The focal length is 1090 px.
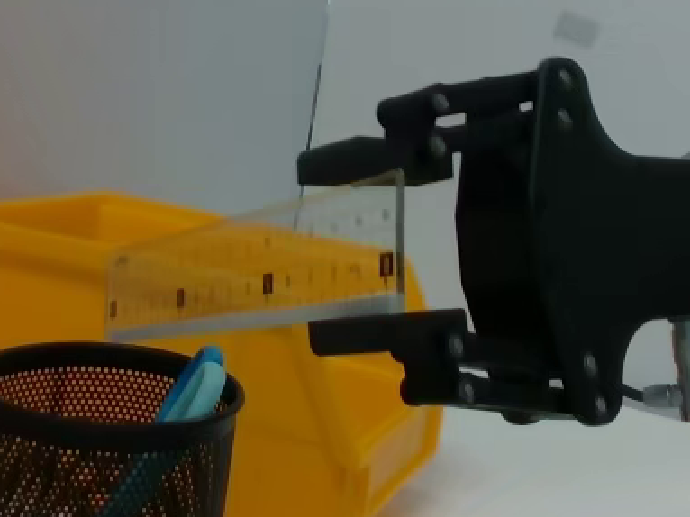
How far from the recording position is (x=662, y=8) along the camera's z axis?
0.79 meters

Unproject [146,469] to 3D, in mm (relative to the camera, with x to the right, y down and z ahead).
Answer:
(-55, 59, 310)

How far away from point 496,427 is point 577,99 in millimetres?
465

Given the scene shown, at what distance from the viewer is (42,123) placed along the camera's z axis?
0.60m

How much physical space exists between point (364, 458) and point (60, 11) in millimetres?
315

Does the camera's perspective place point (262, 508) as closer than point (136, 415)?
No

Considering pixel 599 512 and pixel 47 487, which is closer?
pixel 47 487

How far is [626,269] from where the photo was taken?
27.3cm

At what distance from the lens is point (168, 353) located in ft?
1.24

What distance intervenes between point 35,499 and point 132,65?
405 mm

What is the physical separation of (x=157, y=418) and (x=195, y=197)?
0.42 meters

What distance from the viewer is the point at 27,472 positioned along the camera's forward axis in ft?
1.01

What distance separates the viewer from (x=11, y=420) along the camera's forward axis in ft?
1.01

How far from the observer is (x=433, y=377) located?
271mm

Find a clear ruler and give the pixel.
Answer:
[254,281]

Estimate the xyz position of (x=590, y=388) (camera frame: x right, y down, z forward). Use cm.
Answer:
(5.9, 3.1, 26.9)

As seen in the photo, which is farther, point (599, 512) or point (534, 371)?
point (599, 512)

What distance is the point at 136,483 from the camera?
0.31 meters
